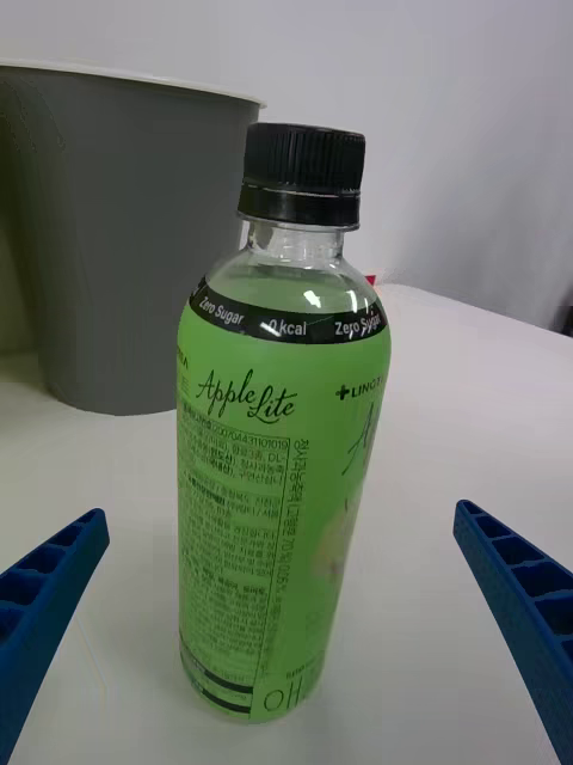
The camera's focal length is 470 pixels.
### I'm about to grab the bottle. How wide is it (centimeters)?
Around 5.8 centimetres

